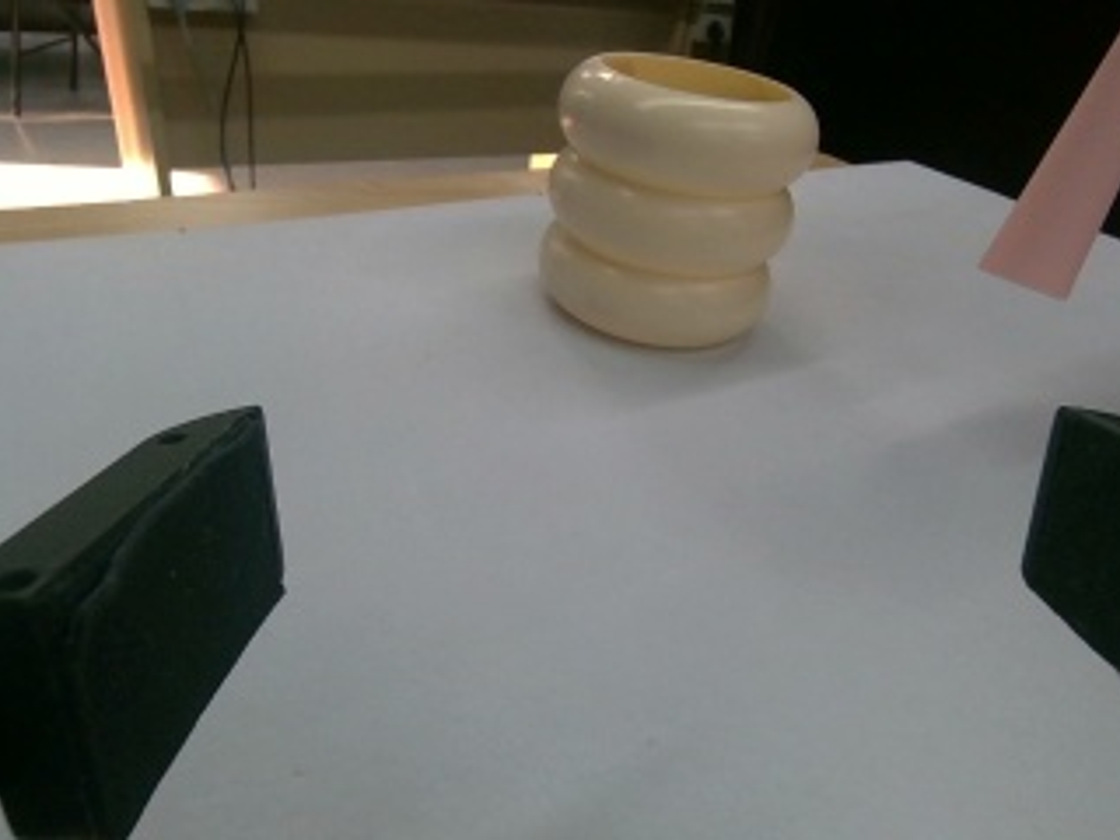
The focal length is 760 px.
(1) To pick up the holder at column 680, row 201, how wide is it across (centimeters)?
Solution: Around 10 cm, I'd say.
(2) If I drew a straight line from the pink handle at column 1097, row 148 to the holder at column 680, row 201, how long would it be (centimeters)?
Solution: approx 13 cm
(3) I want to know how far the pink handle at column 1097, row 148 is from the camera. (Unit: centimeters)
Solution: Roughly 24 cm from the viewpoint.
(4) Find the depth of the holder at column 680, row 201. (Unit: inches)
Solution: It's roughly 11 in from the lens.
